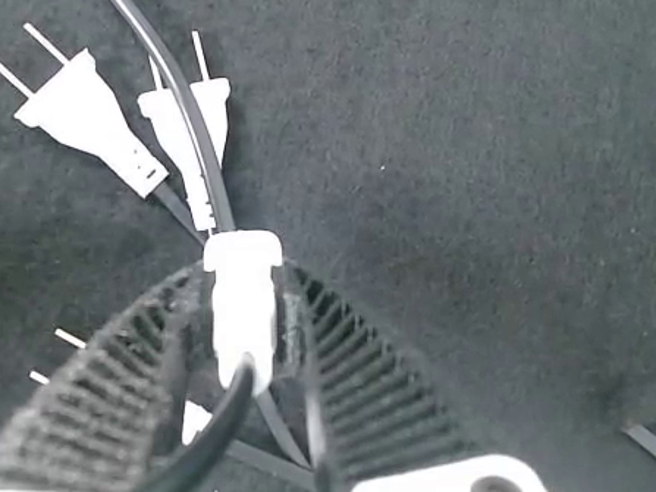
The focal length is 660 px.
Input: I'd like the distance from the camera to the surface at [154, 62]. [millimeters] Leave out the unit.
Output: 167
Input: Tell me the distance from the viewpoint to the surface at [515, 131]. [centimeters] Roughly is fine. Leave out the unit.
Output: 19
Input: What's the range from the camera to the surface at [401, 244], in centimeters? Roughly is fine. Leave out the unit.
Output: 19
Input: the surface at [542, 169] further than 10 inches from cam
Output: no
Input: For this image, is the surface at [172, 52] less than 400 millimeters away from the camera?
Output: yes
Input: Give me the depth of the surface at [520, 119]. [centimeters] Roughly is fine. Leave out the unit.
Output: 19
